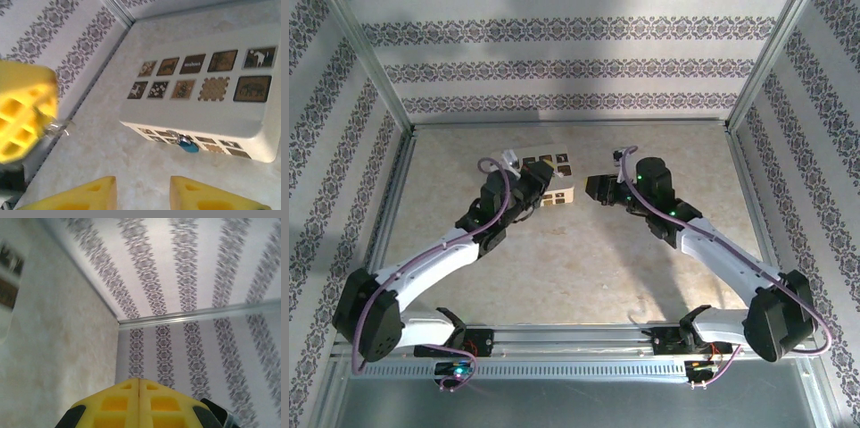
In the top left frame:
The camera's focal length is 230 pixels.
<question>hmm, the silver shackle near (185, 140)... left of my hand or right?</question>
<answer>right</answer>
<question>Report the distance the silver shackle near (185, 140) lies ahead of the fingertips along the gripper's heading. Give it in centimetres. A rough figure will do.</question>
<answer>22</answer>
